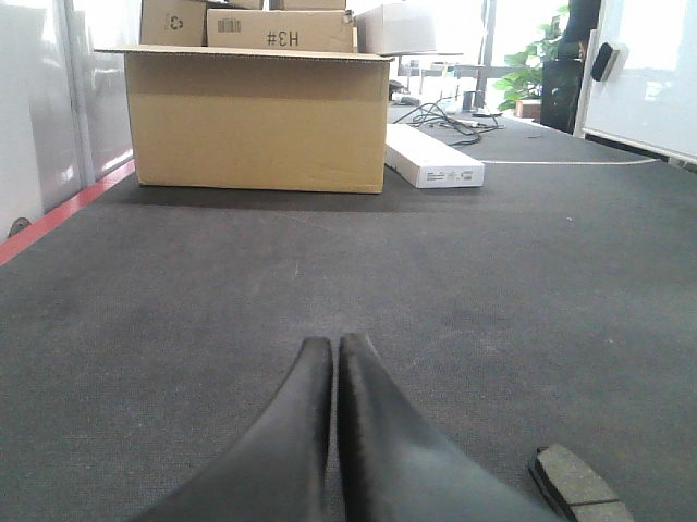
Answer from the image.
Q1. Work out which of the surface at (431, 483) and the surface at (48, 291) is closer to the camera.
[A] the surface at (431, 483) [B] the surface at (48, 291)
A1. [A] the surface at (431, 483)

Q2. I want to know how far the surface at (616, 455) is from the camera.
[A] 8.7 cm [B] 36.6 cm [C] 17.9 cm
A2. [B] 36.6 cm

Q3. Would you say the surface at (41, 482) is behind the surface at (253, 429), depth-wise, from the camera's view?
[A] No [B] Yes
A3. [B] Yes

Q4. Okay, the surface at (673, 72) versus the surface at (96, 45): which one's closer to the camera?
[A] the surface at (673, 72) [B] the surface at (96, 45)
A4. [B] the surface at (96, 45)

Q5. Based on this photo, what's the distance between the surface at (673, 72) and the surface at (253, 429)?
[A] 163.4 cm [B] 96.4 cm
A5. [A] 163.4 cm

